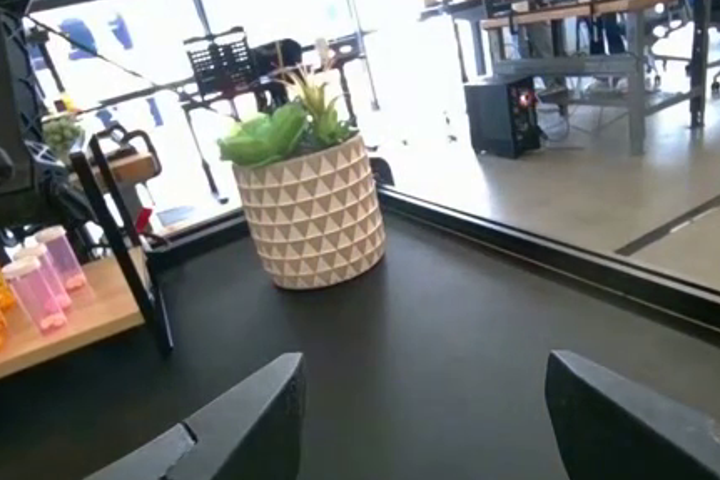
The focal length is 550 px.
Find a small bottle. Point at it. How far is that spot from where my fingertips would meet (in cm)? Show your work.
Where the fingertips would meet: pixel (440, 383), depth: about 10.9 cm
Small bottle: pixel (50, 236), depth: about 50.7 cm
Forward = object depth - fingertip depth = 50.7 - 10.9 = 39.8 cm
Right of the fingertips: about -32.7 cm
Down from the fingertips: about -6.9 cm
Distance = sqrt(forward^2 + right^2 + down^2) = sqrt(39.8^2 + (-32.7)^2 + (-6.9)^2) = 52.0 cm
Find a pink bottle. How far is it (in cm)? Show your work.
Location: (20, 273)
Edges: (16, 260), (51, 330)
Size in pixels = sqrt((51 - 16)^2 + (330 - 260)^2) = 78 px
Physical size: about 6.4 cm
Depth = focal length * physical size / size in pixels = 550 * 6.4 / 78 = 45.1 cm
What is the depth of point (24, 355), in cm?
43.3
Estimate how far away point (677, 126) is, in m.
3.21
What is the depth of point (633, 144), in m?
2.93
